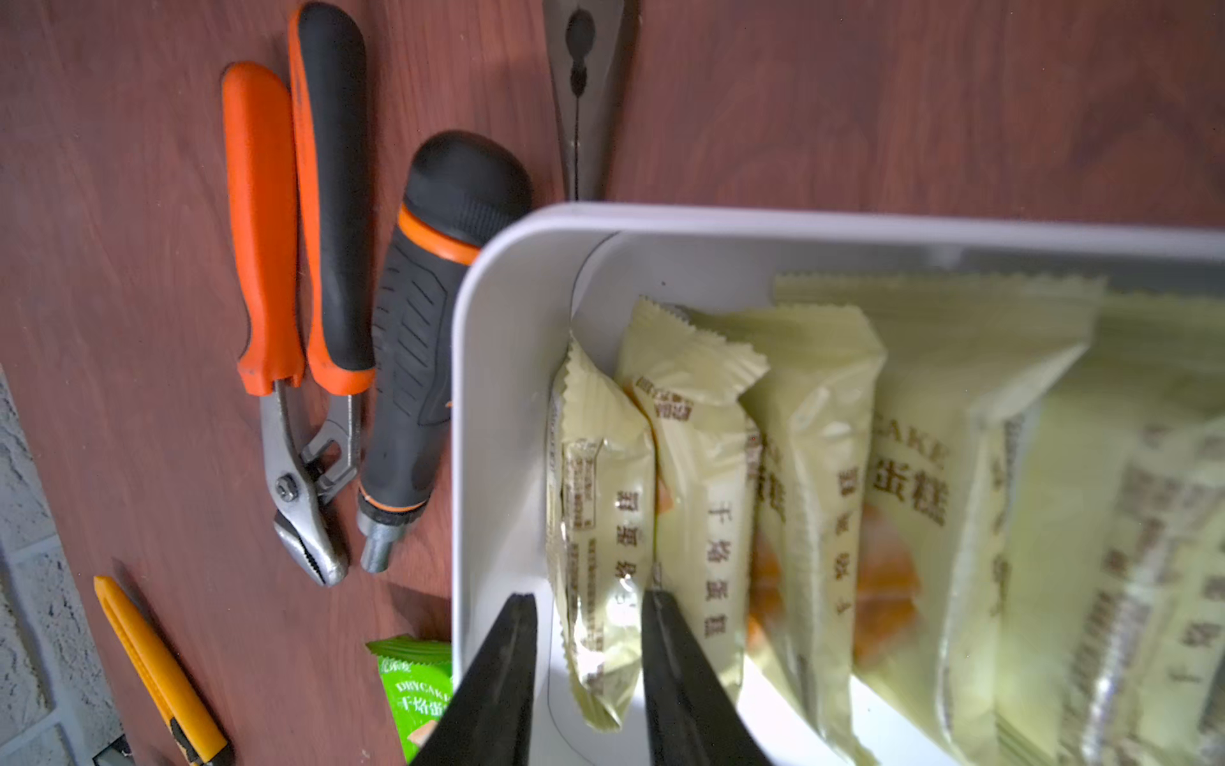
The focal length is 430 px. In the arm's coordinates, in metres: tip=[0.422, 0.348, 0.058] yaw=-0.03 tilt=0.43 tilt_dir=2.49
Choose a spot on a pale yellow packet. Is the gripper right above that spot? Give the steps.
Pale yellow packet: at (686, 373)
Where the gripper would land: (599, 623)
Offset right in the image ≈ 0.015 m
Offset up in the image ≈ 0.051 m
Image right, in the arm's axes = (cos(yaw), sin(yaw)) = (cos(-0.03), sin(-0.03)) = (1.000, -0.030)
Image up, in the arm's axes = (-sin(yaw), cos(yaw)) = (0.030, 1.000)
Move = offset right × image right + offset up × image up = 0.015 × (1.000, -0.030) + 0.051 × (0.030, 1.000) = (0.017, 0.051) m
Target = tip + move = (0.422, 0.348) + (0.017, 0.051) = (0.439, 0.399) m
Length of the move = √(0.017² + 0.051²) = 0.054 m
Lined up (within 0.02 m)? 0.054 ≥ 0.02, so no
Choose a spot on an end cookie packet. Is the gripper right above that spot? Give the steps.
End cookie packet: at (814, 514)
Where the gripper would land: (599, 623)
Offset right in the image ≈ 0.041 m
Offset up in the image ≈ 0.030 m
Image right, in the arm's axes = (cos(yaw), sin(yaw)) = (cos(-0.03), sin(-0.03)) = (1.000, -0.030)
Image up, in the arm's axes = (-sin(yaw), cos(yaw)) = (0.030, 1.000)
Move = offset right × image right + offset up × image up = 0.041 × (1.000, -0.030) + 0.030 × (0.030, 1.000) = (0.042, 0.029) m
Target = tip + move = (0.422, 0.348) + (0.042, 0.029) = (0.464, 0.377) m
Length of the move = √(0.042² + 0.029²) = 0.051 m
Lined up (within 0.02 m)? 0.051 ≥ 0.02, so no
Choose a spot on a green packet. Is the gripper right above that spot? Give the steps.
Green packet: at (415, 663)
Where the gripper would land: (599, 623)
Offset right in the image ≈ -0.088 m
Offset up in the image ≈ -0.069 m
Image right, in the arm's axes = (cos(yaw), sin(yaw)) = (cos(-0.03), sin(-0.03)) = (1.000, -0.030)
Image up, in the arm's axes = (-sin(yaw), cos(yaw)) = (0.030, 1.000)
Move = offset right × image right + offset up × image up = -0.088 × (1.000, -0.030) + (-0.069) × (0.030, 1.000) = (-0.090, -0.066) m
Target = tip + move = (0.422, 0.348) + (-0.090, -0.066) = (0.332, 0.282) m
Length of the move = √((-0.090)² + (-0.066)²) = 0.112 m
Lined up (within 0.02 m)? 0.112 ≥ 0.02, so no
